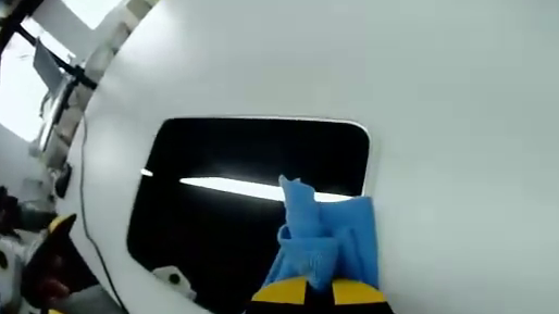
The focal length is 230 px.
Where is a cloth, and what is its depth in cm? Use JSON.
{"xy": [328, 243], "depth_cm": 10.4}
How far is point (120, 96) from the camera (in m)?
0.323
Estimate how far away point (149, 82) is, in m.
0.286
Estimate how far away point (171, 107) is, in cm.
23.7
